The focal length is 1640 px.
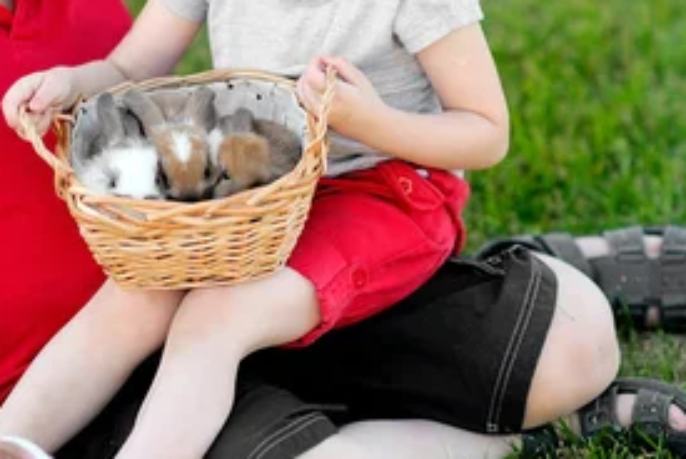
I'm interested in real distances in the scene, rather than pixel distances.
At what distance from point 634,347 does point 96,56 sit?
1.16 m

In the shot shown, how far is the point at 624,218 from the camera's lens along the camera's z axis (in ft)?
11.8

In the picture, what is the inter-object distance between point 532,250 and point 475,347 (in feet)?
1.48

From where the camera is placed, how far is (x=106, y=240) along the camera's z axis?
2280 millimetres

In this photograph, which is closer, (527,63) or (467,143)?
(467,143)

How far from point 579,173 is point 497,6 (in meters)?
0.82

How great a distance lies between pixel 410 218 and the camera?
2647mm

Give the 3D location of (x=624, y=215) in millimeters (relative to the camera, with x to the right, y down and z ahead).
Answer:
(604, -31, 3604)

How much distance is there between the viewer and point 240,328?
96.3 inches

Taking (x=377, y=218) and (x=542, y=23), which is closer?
(x=377, y=218)

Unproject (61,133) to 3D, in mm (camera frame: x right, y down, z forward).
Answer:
(-433, -147, 2505)

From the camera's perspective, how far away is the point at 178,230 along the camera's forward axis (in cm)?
223

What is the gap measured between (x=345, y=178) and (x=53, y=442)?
63cm

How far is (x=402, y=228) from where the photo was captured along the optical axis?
2.63 metres

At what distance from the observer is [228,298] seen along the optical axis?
2444 mm

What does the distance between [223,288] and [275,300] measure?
8cm

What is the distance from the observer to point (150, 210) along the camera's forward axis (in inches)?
86.6

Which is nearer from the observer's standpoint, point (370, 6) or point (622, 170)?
point (370, 6)

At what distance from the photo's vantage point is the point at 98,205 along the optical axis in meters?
2.24

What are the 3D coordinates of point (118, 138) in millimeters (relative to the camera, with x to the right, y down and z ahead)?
(-331, -134, 2408)

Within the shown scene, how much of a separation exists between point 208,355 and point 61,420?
27 centimetres
